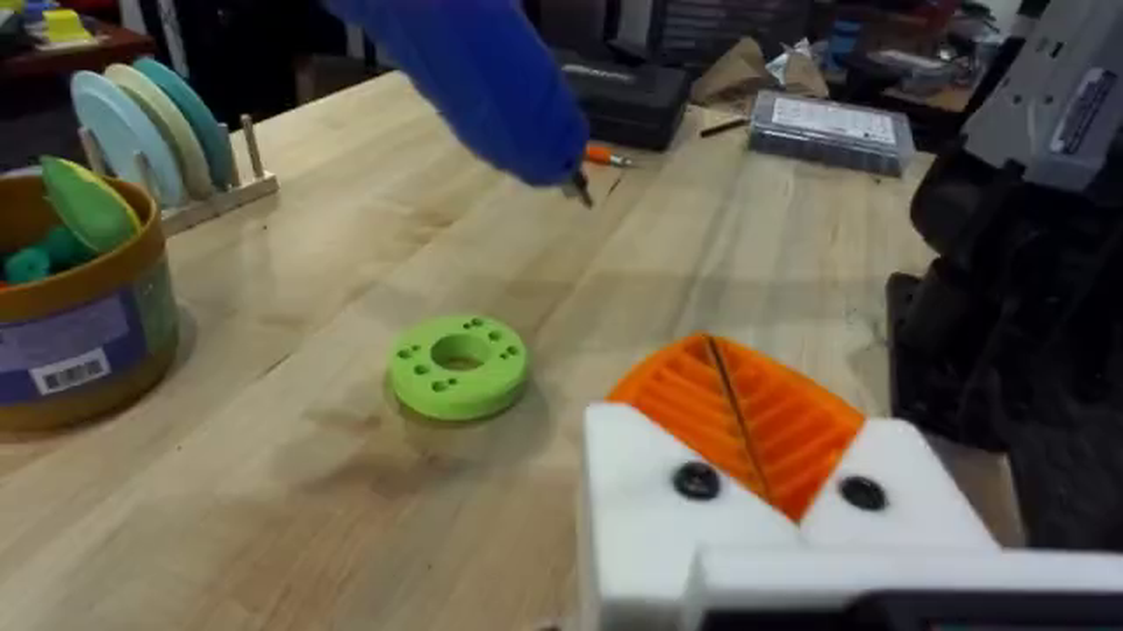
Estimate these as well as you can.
[INFO] the green disc near (458, 356) grip opening: 3 inches
[INFO] nearer the camera, the bucket or the green disc near (458, 356): the bucket
